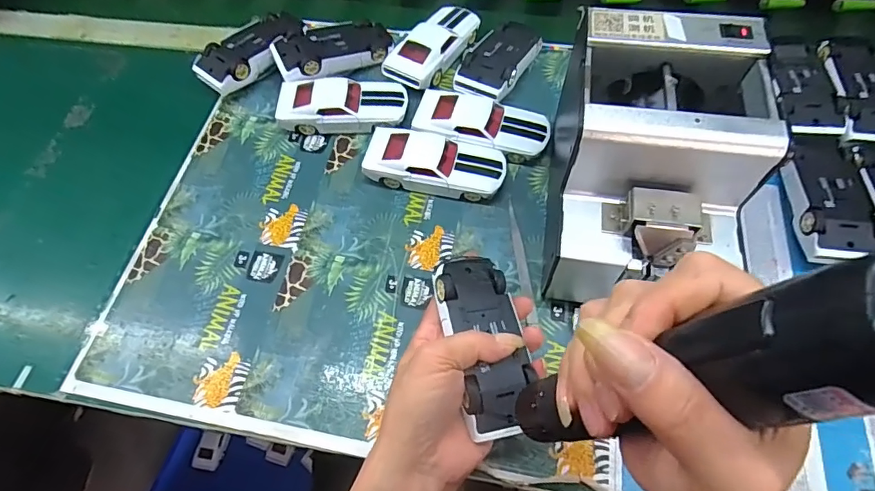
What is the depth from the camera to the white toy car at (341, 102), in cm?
47.7
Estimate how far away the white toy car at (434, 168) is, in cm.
44.0
